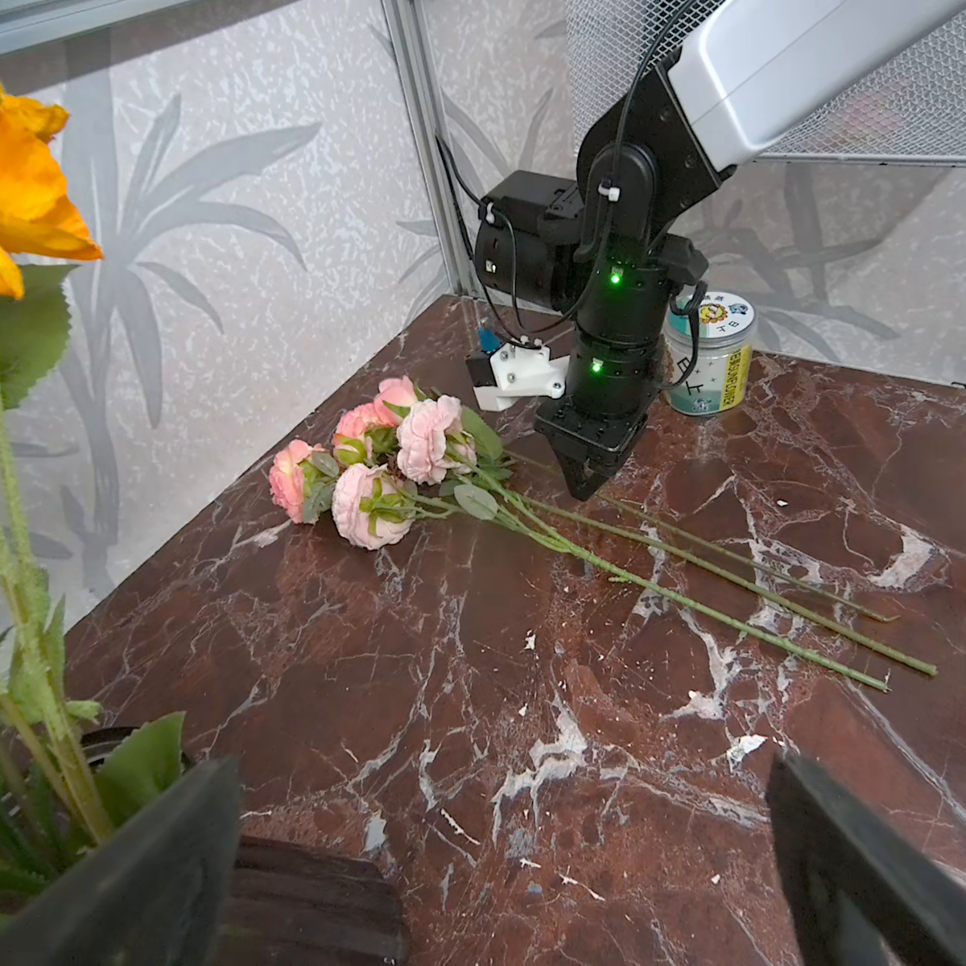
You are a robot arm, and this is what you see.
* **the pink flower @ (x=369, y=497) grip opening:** 2.5 inches
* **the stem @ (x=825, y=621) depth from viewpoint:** 15.3 inches
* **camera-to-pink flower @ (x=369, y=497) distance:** 19.2 inches
